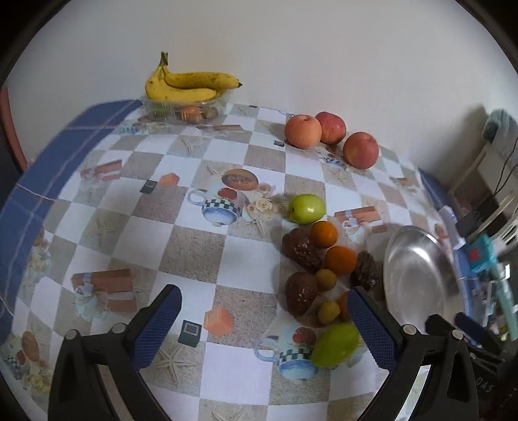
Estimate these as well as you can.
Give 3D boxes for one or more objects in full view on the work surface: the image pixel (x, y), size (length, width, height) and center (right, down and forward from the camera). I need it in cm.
- dark brown wrinkled fruit: [301, 290], [4.2, 3.1, 2.8], [4.1, 8.6, 18.7] cm
- orange fruit: [341, 260], [3.8, 2.8, 3.0], [9.2, 6.1, 21.6] cm
- green apple: [303, 209], [4.6, 3.0, 3.4], [6.0, 0.3, 25.0] cm

